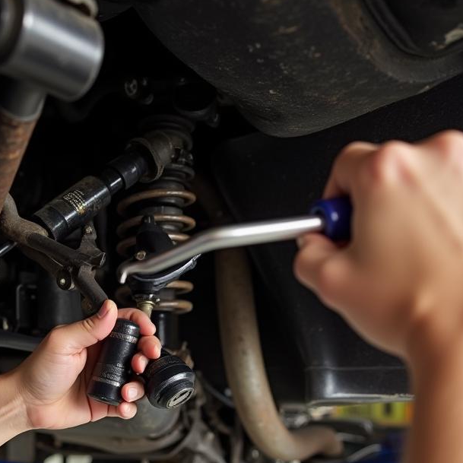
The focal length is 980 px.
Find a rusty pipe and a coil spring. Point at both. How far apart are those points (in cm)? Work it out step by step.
Rusty pipe: at (254, 369), depth ≈ 142.3 cm
Coil spring: at (163, 207), depth ≈ 120.5 cm
Difference in the image plane ≈ 25.2 cm
Depth difference = 142.3 - 120.5 = 21.8 cm
Distance = sqrt(difference in the image plane^2 + depth difference^2) = sqrt(25.2^2 + 21.8^2) = 33.3 cm
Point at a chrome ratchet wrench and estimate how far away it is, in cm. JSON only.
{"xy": [253, 234], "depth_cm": 78.3}
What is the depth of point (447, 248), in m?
0.693
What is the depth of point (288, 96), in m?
0.993
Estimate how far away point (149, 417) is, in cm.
137.4
